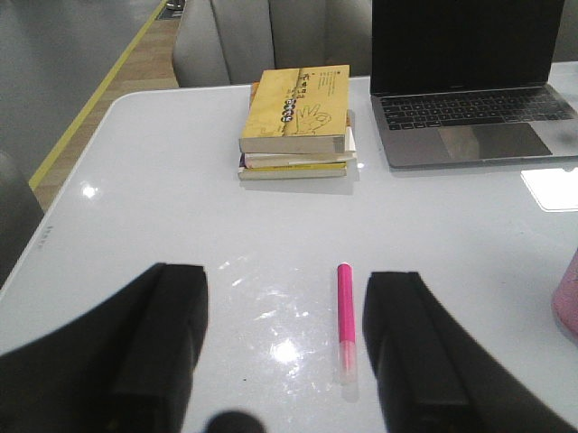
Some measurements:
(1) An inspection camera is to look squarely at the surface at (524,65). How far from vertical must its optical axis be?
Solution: 80°
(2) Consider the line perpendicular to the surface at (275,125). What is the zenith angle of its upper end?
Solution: 3°
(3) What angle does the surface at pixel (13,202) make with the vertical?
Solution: 10°
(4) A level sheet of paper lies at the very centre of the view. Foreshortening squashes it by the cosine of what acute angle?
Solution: 47°
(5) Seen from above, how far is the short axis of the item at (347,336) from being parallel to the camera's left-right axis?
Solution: 7°
